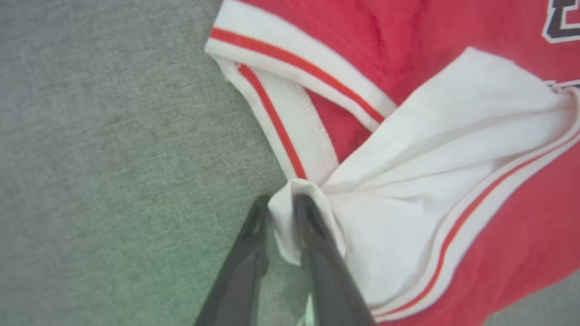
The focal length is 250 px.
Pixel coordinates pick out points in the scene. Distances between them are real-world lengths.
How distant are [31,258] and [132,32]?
0.383 ft

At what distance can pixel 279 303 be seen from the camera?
0.417ft

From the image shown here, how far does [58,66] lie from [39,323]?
0.126 metres

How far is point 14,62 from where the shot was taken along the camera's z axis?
0.105 meters

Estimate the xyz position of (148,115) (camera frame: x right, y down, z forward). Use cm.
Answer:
(-6.5, -2.2, 11.2)

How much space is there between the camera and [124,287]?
0.117 m

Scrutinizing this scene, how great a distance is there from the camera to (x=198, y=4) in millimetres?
112

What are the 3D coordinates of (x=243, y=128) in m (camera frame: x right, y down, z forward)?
(-0.022, -0.016, 0.116)

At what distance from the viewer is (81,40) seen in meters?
0.108

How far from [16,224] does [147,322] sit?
0.077 m

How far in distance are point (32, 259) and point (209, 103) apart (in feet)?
0.370

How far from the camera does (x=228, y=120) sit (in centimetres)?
11.5

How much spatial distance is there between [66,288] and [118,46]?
11.8cm

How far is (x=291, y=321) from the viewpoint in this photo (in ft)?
0.424

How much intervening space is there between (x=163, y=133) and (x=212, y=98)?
0.089 feet

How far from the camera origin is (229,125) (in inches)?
4.55

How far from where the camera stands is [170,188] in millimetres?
115

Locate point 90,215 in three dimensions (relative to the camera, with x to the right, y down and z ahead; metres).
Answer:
(-0.092, 0.024, 0.112)
